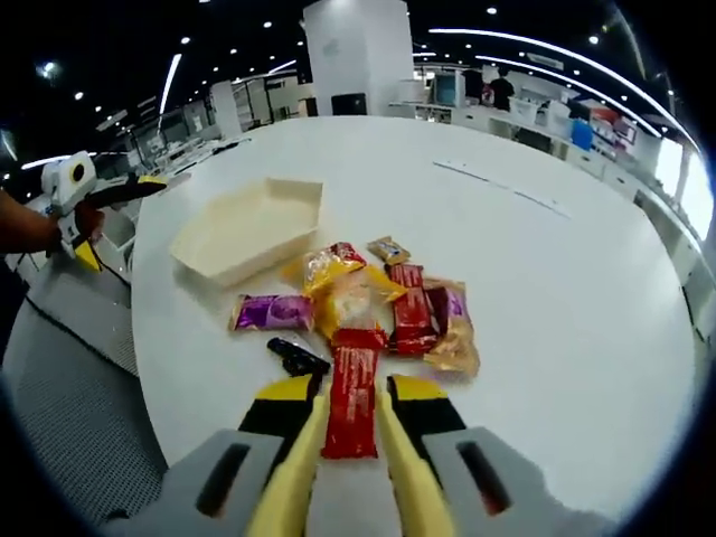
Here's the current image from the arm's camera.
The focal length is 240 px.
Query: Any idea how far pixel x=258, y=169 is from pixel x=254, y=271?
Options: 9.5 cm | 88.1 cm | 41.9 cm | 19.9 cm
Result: 41.9 cm
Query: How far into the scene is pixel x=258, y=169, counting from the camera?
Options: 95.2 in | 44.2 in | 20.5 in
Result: 20.5 in
